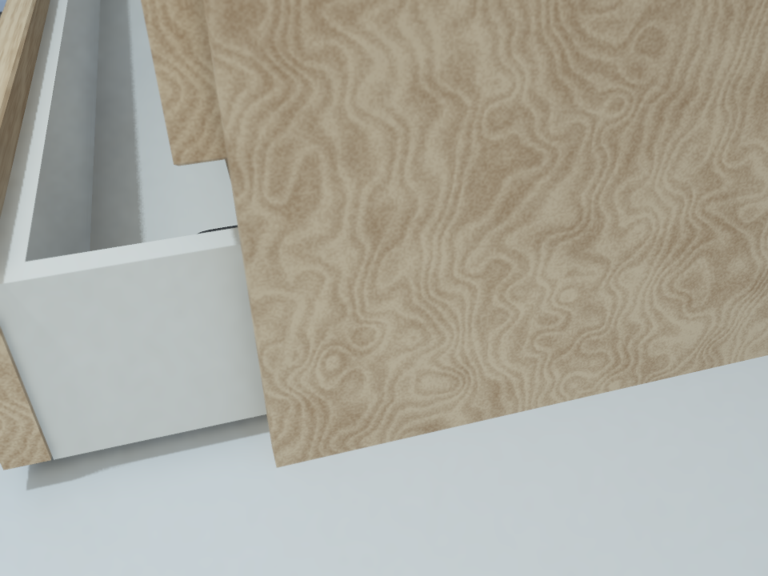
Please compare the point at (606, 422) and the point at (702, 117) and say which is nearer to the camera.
The point at (702, 117).
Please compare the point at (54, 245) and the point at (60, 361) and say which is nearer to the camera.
The point at (60, 361).
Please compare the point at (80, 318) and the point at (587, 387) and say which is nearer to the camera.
The point at (80, 318).
